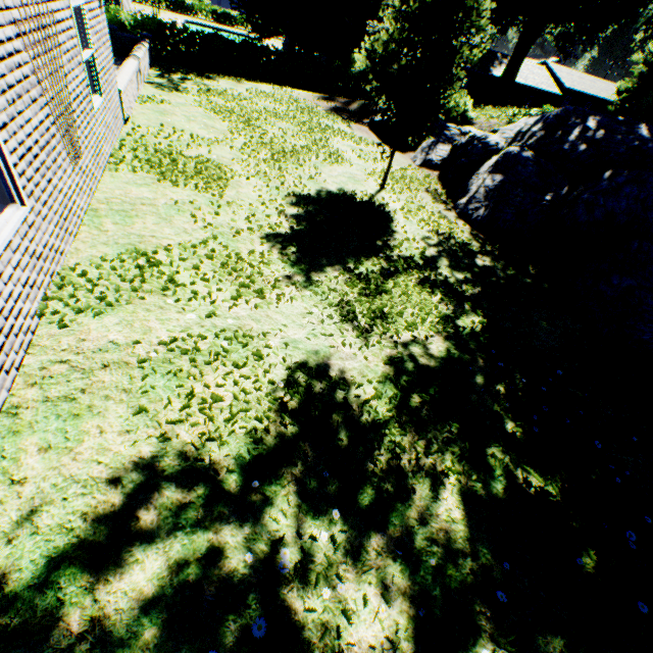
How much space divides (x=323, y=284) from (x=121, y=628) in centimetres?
468

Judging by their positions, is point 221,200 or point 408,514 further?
point 221,200

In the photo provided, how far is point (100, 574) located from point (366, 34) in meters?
40.3

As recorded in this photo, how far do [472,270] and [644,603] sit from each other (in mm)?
5657

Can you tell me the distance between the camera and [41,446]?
277 cm

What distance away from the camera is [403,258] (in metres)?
7.02

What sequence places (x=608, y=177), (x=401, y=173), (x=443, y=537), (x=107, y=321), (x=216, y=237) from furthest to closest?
(x=401, y=173) → (x=608, y=177) → (x=216, y=237) → (x=107, y=321) → (x=443, y=537)

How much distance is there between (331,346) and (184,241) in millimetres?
2848

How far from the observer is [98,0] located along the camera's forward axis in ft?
22.8

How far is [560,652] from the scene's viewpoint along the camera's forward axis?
2.70 meters

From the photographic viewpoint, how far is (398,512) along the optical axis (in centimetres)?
322

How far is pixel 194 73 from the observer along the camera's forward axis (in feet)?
50.7

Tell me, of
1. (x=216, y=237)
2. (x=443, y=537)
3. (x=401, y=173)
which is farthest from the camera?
(x=401, y=173)

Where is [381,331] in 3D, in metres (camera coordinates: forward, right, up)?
(5.08, 0.85, -0.07)

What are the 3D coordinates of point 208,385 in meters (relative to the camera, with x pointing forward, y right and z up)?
(3.42, -1.23, -0.61)

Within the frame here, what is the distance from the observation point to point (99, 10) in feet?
22.9

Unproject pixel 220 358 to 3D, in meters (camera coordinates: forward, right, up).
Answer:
(3.81, -1.23, -0.37)

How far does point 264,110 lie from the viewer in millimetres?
13805

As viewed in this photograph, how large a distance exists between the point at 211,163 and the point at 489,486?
8973mm

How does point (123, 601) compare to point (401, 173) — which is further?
point (401, 173)

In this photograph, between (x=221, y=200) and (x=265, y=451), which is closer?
(x=265, y=451)

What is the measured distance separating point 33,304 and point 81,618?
3184mm

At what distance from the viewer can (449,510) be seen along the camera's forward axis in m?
3.35
